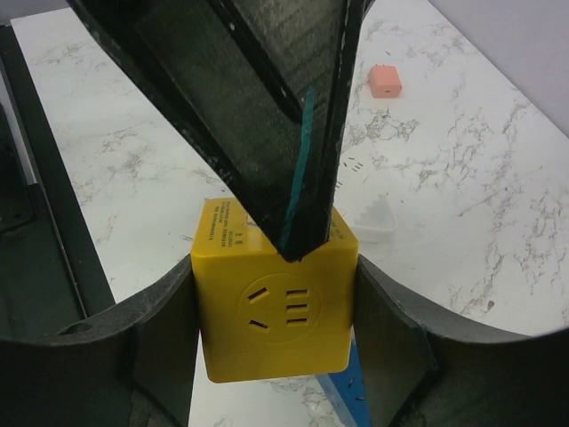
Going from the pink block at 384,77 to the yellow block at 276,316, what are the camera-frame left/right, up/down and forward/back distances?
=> 15.8 cm to the left / 24.6 cm down / 40.5 cm back
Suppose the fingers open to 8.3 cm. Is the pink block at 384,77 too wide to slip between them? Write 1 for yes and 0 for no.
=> 0
